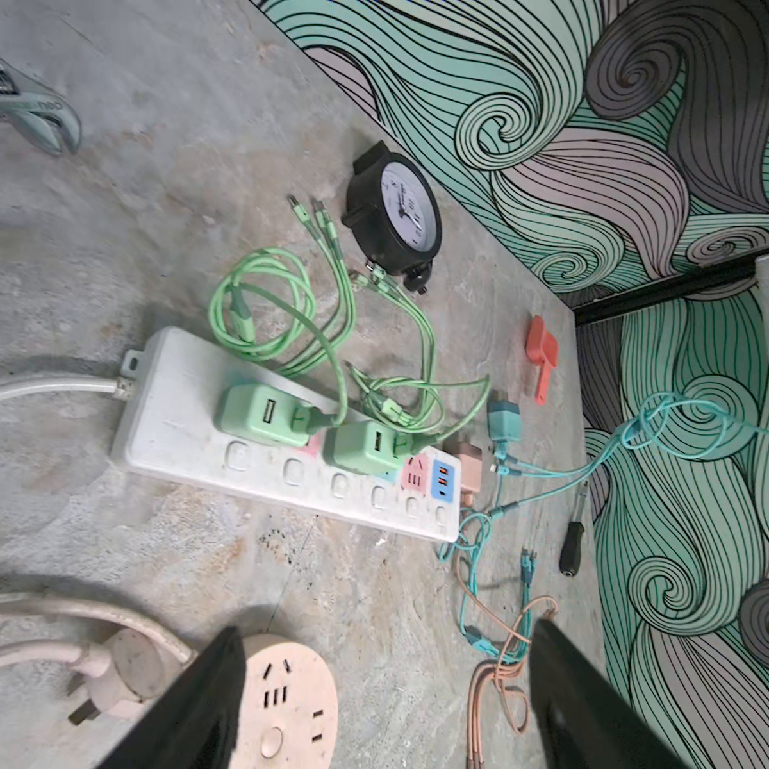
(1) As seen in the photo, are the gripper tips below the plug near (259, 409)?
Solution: yes
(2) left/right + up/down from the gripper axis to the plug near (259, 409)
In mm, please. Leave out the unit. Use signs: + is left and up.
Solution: (67, -22)
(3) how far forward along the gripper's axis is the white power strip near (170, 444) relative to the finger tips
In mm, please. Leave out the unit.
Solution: 142
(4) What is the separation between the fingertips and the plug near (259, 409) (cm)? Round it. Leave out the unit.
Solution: 16
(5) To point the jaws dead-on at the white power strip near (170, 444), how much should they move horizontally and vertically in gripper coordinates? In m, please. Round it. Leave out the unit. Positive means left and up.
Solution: (0.12, -0.04)
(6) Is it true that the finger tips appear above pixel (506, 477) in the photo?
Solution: no
